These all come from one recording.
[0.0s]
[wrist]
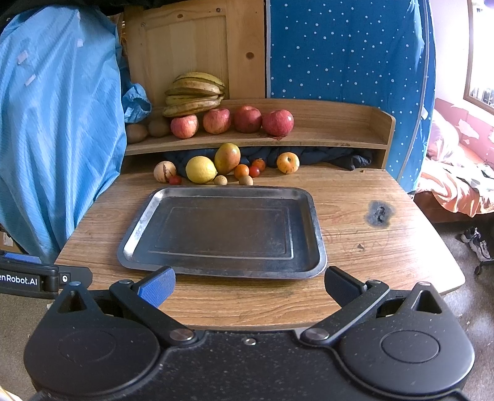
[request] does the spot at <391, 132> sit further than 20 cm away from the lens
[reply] yes
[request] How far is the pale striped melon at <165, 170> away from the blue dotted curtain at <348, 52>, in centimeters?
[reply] 51.6 cm
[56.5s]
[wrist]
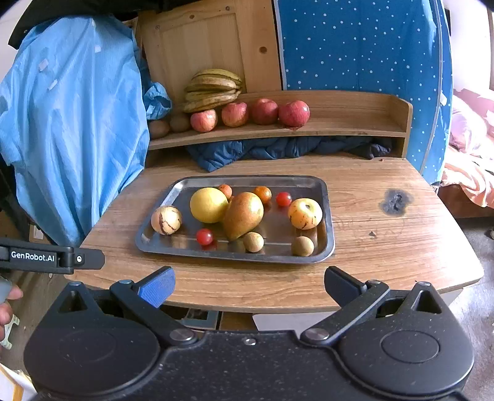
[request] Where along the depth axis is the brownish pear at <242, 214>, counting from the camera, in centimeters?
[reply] 31.6 cm
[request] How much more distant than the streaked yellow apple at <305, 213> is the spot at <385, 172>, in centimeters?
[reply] 11.8 cm
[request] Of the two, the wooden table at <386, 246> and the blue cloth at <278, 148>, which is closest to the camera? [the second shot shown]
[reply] the wooden table
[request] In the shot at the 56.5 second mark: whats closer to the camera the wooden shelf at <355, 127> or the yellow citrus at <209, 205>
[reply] the yellow citrus
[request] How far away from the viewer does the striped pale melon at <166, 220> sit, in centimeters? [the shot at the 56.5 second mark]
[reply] 33.6 cm
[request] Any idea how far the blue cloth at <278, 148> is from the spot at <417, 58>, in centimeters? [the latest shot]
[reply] 44.4 cm
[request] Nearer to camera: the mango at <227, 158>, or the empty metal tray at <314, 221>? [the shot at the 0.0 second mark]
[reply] the empty metal tray
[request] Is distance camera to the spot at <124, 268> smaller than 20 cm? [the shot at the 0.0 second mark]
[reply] no
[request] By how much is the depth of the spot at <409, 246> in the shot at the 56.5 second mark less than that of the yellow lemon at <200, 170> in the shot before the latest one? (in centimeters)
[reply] 16.3 cm
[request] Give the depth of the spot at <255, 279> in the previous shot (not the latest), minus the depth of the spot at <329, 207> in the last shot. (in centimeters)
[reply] -5.8 cm
